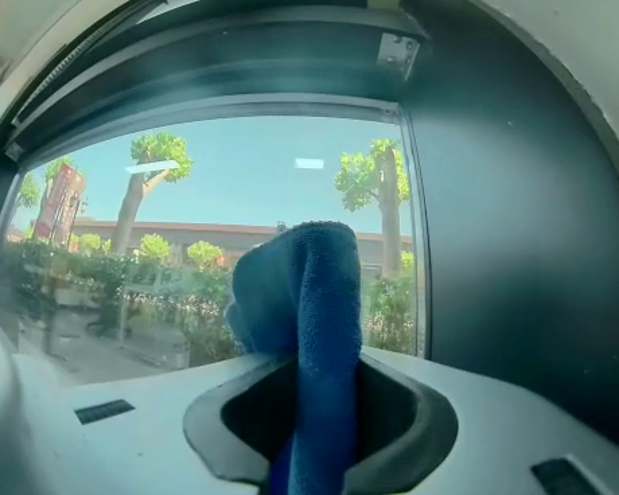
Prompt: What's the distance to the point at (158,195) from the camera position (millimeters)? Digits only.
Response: 227

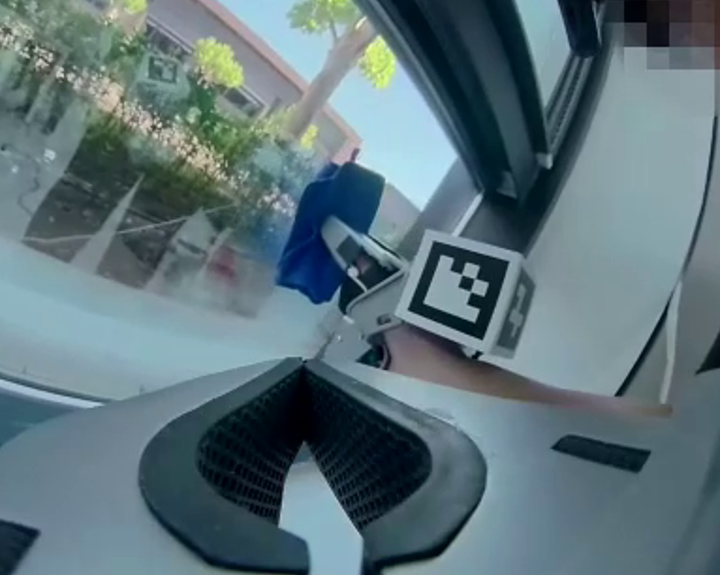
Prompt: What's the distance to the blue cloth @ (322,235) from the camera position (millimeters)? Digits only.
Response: 274

